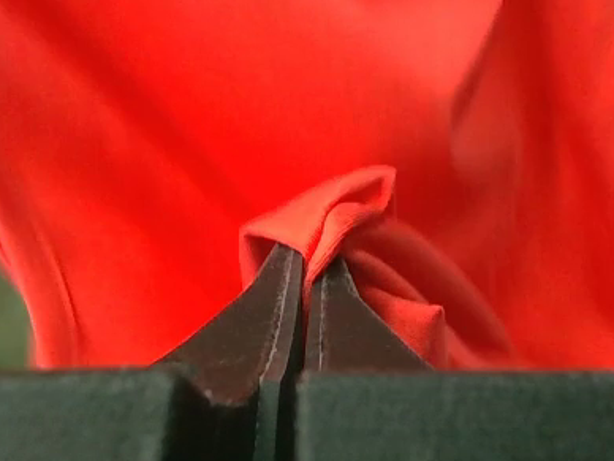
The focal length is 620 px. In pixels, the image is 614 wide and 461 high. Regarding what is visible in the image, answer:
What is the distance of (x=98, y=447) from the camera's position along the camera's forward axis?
0.04 meters

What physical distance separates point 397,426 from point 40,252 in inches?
7.12

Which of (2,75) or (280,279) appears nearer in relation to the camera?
(280,279)

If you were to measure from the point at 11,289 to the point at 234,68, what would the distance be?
198mm

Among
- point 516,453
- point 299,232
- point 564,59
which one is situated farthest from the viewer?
point 564,59

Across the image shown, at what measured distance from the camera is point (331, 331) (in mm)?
91

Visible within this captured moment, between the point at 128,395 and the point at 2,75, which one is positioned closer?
the point at 128,395

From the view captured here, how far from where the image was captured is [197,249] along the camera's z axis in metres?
0.20

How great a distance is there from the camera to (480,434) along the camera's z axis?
31mm

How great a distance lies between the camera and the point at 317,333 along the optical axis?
92 mm

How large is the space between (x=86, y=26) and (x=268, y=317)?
13.7 cm

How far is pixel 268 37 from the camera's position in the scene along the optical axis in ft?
0.65

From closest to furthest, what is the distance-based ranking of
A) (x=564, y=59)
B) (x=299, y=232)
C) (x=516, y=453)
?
(x=516, y=453) → (x=299, y=232) → (x=564, y=59)

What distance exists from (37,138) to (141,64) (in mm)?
39

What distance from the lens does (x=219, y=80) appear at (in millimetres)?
198

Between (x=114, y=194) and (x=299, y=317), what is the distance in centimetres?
11.8

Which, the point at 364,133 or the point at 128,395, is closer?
the point at 128,395

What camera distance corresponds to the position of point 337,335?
3.56 inches

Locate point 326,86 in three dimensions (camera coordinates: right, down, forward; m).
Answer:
(0.007, -0.047, 0.199)

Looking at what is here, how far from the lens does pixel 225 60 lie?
0.649 feet

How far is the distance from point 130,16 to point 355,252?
114 mm

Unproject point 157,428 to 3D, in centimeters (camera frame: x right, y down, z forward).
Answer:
(-0.9, 1.2, 4.0)

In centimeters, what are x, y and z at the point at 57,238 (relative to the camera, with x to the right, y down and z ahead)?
(-7.6, 0.2, 19.4)
